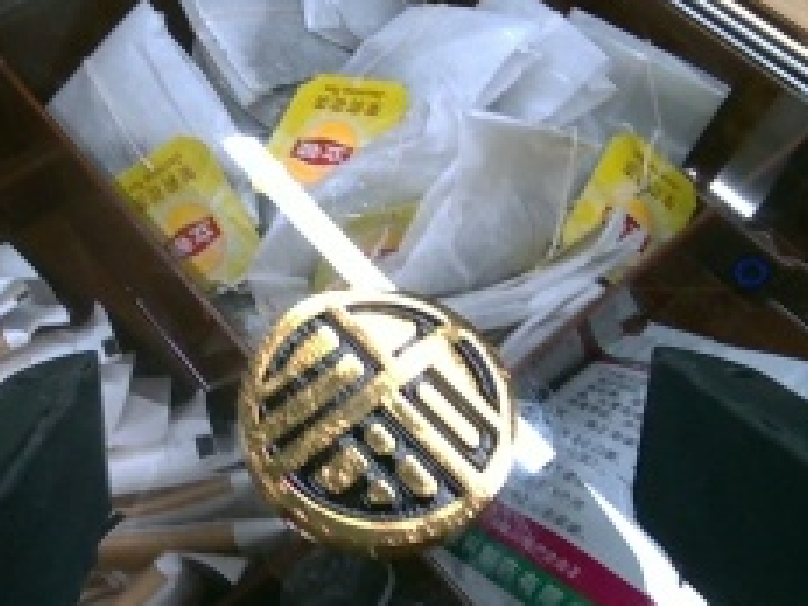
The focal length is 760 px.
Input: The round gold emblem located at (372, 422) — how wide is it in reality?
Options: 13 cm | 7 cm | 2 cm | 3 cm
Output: 3 cm
